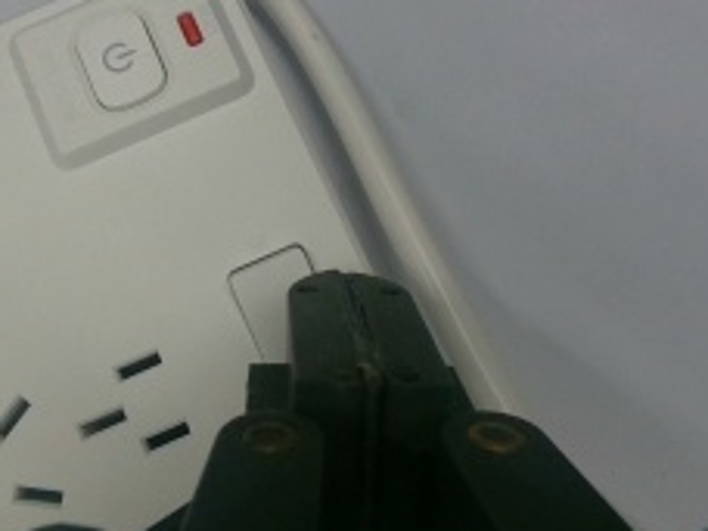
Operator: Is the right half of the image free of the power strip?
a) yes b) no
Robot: a)
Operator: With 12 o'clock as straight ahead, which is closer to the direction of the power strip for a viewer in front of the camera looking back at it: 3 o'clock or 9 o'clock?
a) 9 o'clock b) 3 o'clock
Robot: b)
